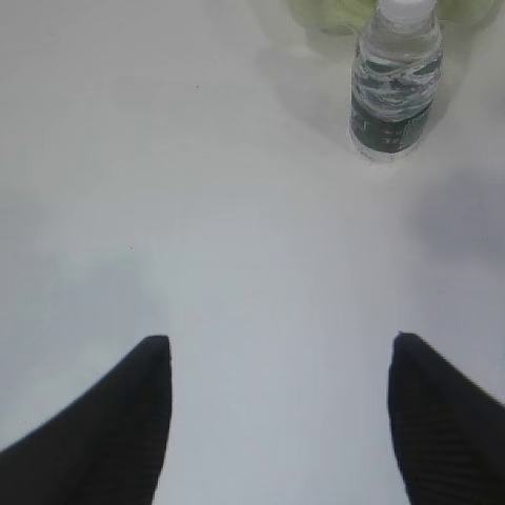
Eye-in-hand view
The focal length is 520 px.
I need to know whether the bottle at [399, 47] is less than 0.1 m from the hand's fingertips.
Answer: no
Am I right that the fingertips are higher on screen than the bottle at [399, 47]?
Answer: no
